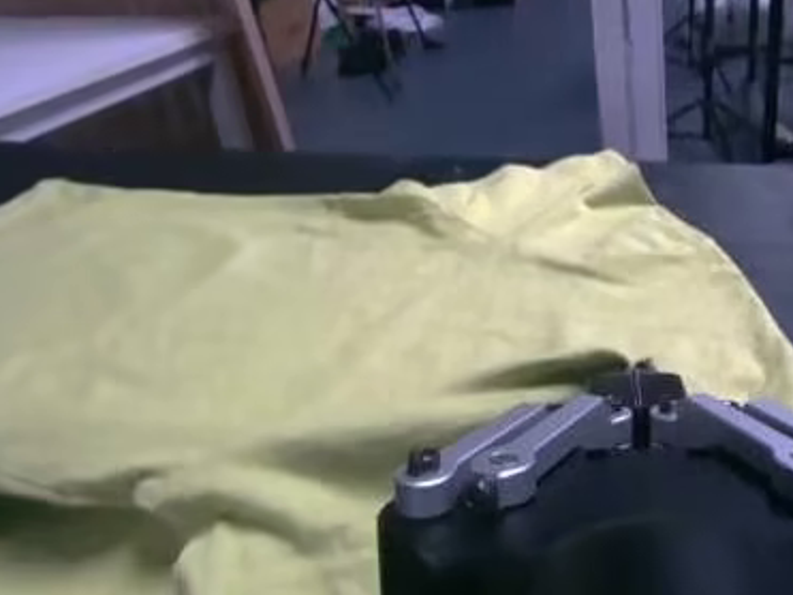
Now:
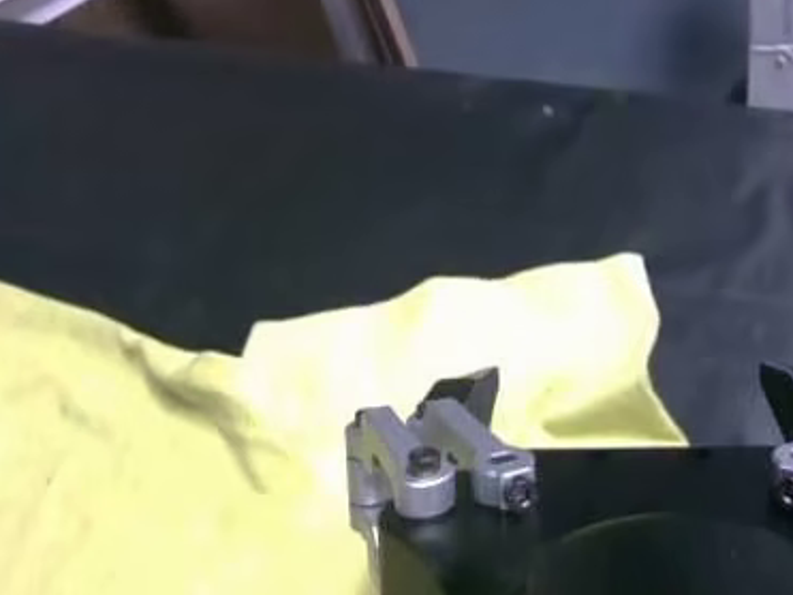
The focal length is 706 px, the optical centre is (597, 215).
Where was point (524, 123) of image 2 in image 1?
[441, 175]
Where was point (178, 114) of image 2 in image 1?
[162, 185]
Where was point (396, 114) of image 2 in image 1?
[344, 176]
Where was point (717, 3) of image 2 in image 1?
hidden
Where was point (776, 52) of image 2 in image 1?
hidden
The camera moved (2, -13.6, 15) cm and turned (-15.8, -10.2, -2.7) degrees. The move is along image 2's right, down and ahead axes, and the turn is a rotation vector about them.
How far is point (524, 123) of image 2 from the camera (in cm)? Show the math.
Match in image 1: (441, 175)
Lens distortion: small
Without the rotation = (441, 175) rotated by (15.8, 10.2, 2.7) degrees = (572, -30)
Shift in y = -30 - 123 = -153 px
Pixels from centre = -30 - 215 = -245 px
Depth = (focal length * move down - pixels from centre * move ahead) / shift = (706 * (-13.6) - (-245) * 15) / (-153) = (-9601.6 - (-3675)) / (-153) = -5926.6 / (-153) = 38.7 cm
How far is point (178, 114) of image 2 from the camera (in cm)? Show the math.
Match in image 1: (162, 185)
Lens distortion: small
Without the rotation = (162, 185) rotated by (15.8, 10.2, 2.7) degrees = (309, -24)
Shift in y = -24 - 114 = -138 px
Pixels from centre = -24 - 215 = -239 px
Depth = (focal length * move down - pixels from centre * move ahead) / shift = (706 * (-13.6) - (-239) * 15) / (-138) = (-9601.6 - (-3585)) / (-138) = -6016.6 / (-138) = 43.6 cm
